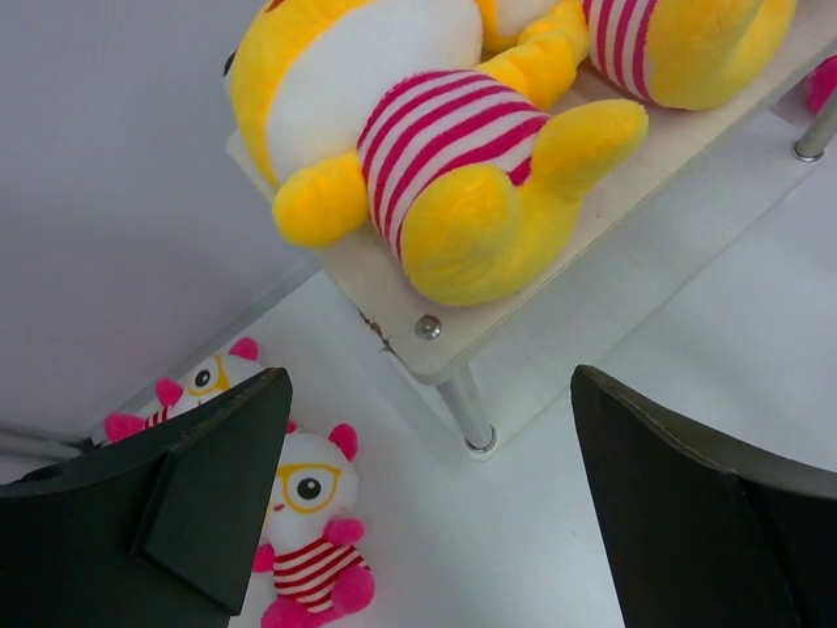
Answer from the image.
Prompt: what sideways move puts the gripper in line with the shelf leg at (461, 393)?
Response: 0.020 m right

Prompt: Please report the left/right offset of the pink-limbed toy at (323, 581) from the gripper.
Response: 0.094 m left

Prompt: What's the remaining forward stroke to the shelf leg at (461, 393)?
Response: 0.080 m

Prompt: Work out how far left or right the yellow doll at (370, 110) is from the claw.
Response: 0.023 m left

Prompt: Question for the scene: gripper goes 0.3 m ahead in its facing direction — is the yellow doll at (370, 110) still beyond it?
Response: no

